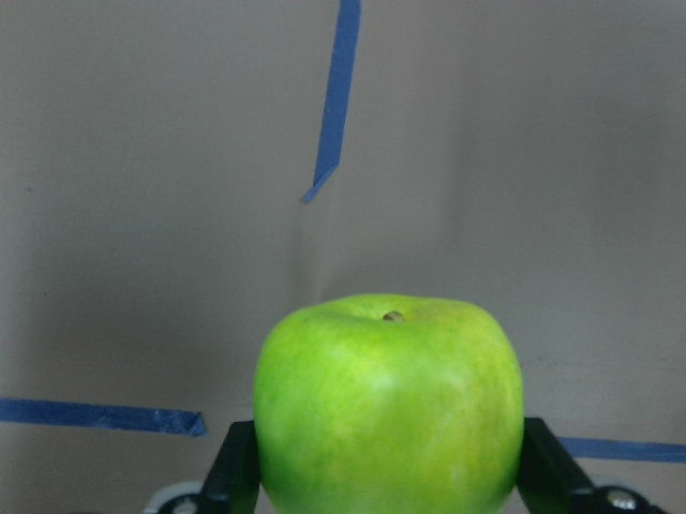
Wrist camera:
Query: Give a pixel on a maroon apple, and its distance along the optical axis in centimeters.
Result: I can't find the maroon apple in this picture.
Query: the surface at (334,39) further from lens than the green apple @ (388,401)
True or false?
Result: true
